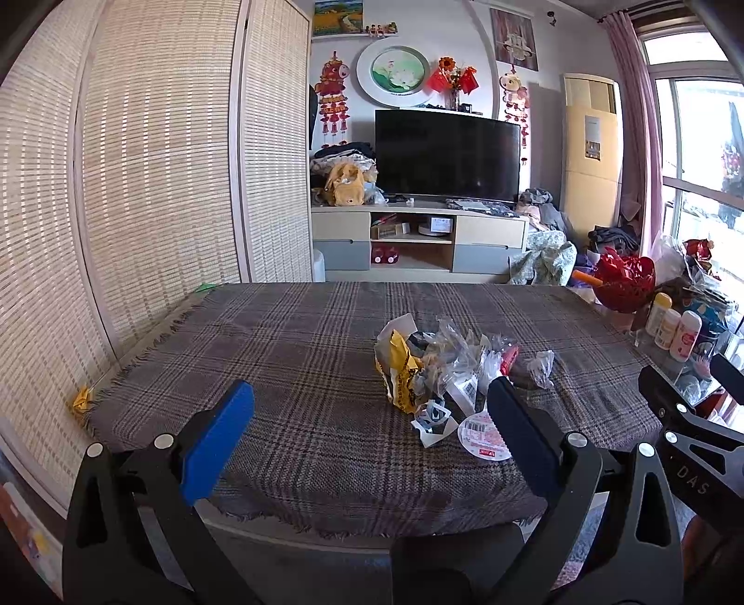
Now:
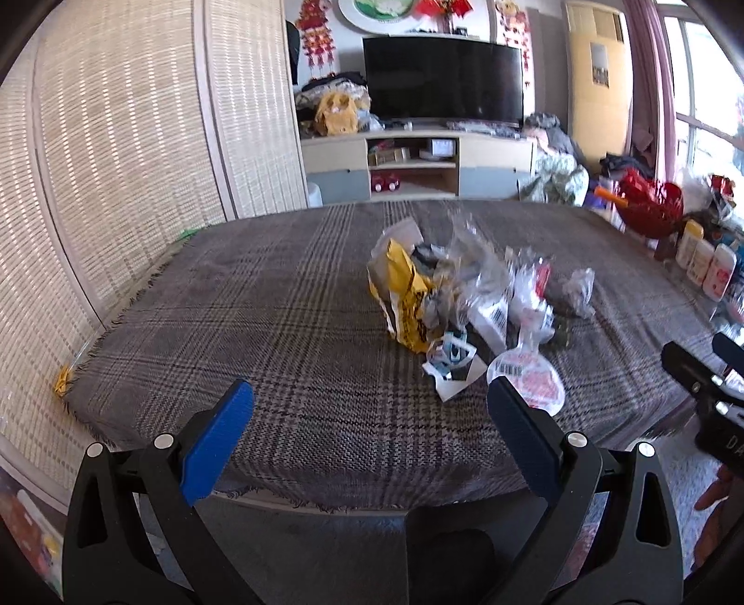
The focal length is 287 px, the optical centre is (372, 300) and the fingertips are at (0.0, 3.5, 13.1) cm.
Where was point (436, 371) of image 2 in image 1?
[420, 426]
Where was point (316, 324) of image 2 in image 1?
[329, 387]
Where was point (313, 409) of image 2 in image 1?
[328, 449]
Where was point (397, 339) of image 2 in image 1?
[393, 403]
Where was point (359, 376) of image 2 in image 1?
[363, 428]
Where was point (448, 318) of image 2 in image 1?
[432, 389]
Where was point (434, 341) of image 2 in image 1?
[420, 405]
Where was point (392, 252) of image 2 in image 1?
[394, 339]
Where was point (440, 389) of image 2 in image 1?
[423, 439]
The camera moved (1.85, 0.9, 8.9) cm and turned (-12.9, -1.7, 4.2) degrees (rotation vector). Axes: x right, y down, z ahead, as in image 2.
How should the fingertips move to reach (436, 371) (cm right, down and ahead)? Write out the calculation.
Match in image 1: (420, 426)
Lens distortion: too large to triangulate
Depth by eye ~ 21.7 cm
Right of the camera ~ 5.0 cm
Down from the camera ~ 5.6 cm
Offset = (right, down, depth) - fingertips = (5.0, 5.6, 21.7) - (0.0, 3.5, 13.1) = (5.0, 2.1, 8.6) cm
Is that point where the fingertips would close? no
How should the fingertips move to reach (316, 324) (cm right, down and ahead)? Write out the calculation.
Match in image 1: (329, 387)
Lens distortion: small
With the camera's turn undone = (329, 387) rotated by (12.9, 1.7, -4.2) degrees = (343, 322)
Shift in x = 343 - 316 = 27 px
Pixels from centre = 343 - 372 = -29 px
Depth = (focal length * move right - pixels from centre * move ahead) / shift = (287 * 1.85 - (-29) * 8.9) / 27 = (530.95 - (-258.1)) / 27 = 789.05 / 27 = 29.2 cm
Right of the camera = (x - centre x) * depth / focal length = (316 - 372) * 29.2 / 287 = -5.7 cm
Down from the camera = (y - centre y) * depth / focal length = (324 - 300) * 29.2 / 287 = 2.4 cm
Offset = (right, down, depth) - fingertips = (-5.7, 2.4, 29.2) - (0.0, 3.5, 13.1) = (-5.7, -1.1, 16.1) cm
Is that point where the fingertips would close? no
